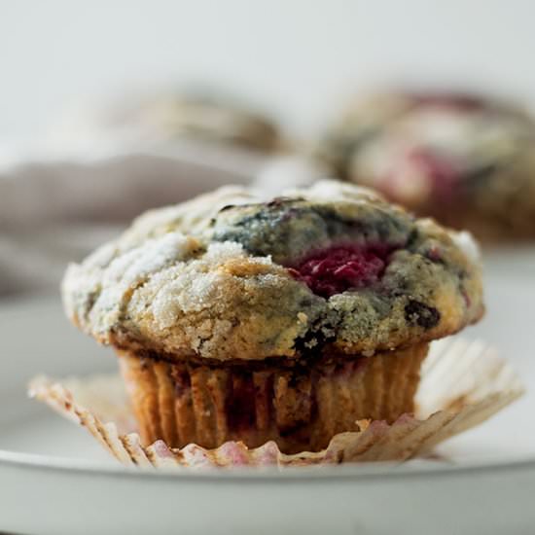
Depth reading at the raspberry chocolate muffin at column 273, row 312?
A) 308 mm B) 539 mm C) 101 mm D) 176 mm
A)

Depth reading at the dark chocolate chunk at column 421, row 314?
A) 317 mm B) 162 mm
A)

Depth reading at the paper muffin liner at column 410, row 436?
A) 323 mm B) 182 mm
A)

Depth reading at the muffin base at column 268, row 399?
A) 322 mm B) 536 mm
A)

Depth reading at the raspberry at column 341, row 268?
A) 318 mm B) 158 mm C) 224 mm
A)

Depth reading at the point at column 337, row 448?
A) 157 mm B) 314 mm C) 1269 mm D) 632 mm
B)

